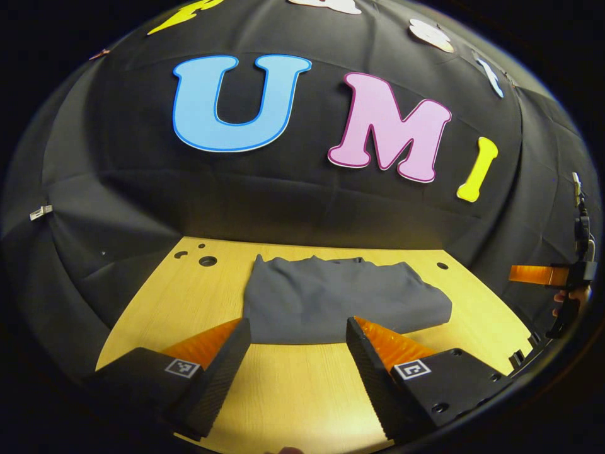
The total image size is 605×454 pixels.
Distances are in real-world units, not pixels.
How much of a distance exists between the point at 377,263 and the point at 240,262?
41.4cm

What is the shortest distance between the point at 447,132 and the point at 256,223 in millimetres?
660

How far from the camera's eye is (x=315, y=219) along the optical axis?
0.577 m

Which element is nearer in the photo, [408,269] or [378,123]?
[378,123]

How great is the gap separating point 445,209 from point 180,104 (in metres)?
0.865

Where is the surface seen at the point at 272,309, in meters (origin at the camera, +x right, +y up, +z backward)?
(-0.060, -0.188, -0.370)

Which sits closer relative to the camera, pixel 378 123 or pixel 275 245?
pixel 378 123

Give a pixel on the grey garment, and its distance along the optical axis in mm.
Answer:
(331, 299), 414 mm

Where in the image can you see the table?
(287,390)

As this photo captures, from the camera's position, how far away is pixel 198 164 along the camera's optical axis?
423 millimetres

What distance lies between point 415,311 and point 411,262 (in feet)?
0.949

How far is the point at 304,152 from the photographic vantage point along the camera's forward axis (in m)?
0.449

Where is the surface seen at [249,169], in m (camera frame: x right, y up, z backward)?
(-0.126, 0.156, -0.457)

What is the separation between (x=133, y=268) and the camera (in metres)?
0.489

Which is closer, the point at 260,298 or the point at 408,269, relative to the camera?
the point at 260,298

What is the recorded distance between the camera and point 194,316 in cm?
31.6

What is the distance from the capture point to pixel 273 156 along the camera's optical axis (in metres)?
0.443

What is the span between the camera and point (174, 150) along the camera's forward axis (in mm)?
384

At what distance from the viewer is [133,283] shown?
482mm
